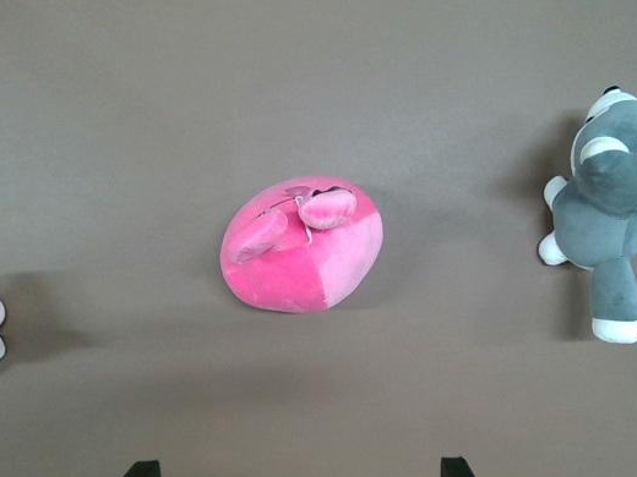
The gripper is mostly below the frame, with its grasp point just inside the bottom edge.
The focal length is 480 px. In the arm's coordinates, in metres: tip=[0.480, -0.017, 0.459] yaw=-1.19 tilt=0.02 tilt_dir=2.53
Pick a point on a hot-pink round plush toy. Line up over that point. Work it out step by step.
Hot-pink round plush toy: pixel (301, 244)
Where the gripper would land: (326, 306)
Gap right in the picture ≈ -0.022 m
Gap up in the picture ≈ 0.071 m
Picture right, in the arm's axes = (cos(yaw), sin(yaw)) = (cos(-1.19), sin(-1.19)) = (0.372, -0.928)
Picture up, in the arm's axes = (-sin(yaw), cos(yaw)) = (0.928, 0.372)
Move = gap right × picture right + gap up × picture up = -0.022 × (0.372, -0.928) + 0.071 × (0.928, 0.372) = (0.058, 0.047) m
New position = tip + move = (0.480, -0.017) + (0.058, 0.047) = (0.538, 0.030) m
Distance to move = √(0.058² + 0.047²) = 0.075 m
Lined up before the move (within 0.02 m)? 0.075 ≥ 0.02, so no
